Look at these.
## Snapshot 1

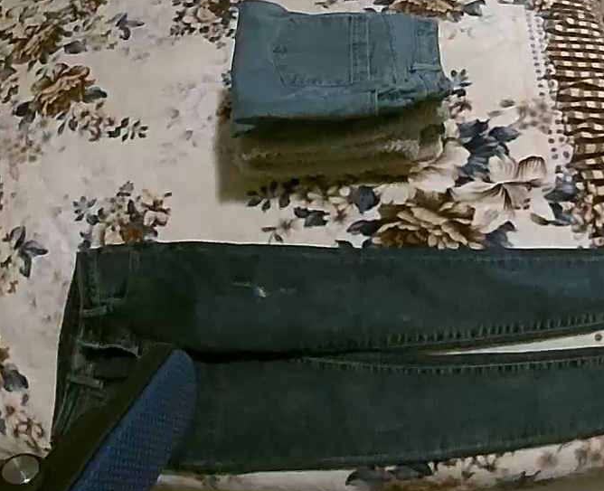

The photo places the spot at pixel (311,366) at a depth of seventy-three centimetres.
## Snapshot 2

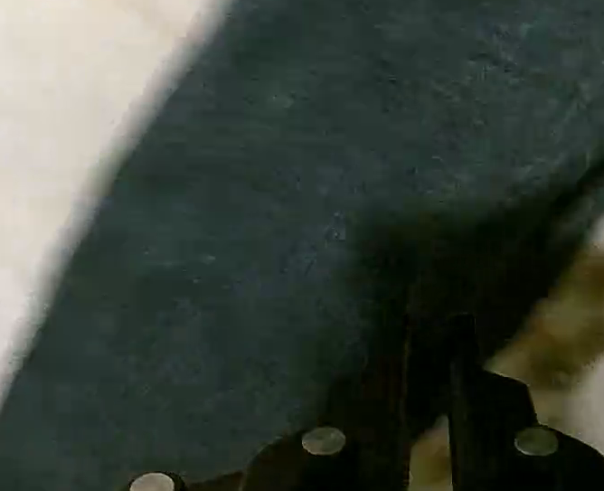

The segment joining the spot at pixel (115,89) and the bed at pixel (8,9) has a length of eight centimetres.
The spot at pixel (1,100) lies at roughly twenty-four centimetres from the camera.
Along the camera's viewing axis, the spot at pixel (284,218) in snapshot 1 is eighty-two centimetres out.
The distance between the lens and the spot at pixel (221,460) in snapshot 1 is seventy-one centimetres.
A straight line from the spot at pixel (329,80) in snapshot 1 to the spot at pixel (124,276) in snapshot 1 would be forty-one centimetres long.
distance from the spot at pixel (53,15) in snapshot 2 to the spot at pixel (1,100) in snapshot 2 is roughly five centimetres
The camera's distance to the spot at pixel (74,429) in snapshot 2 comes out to twenty-five centimetres.
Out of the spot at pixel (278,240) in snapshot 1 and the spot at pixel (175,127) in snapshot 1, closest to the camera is the spot at pixel (278,240) in snapshot 1.
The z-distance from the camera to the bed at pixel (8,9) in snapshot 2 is twenty-three centimetres.
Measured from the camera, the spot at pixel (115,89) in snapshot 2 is twenty-two centimetres away.
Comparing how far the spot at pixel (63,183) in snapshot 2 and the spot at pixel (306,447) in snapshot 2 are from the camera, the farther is the spot at pixel (63,183) in snapshot 2.
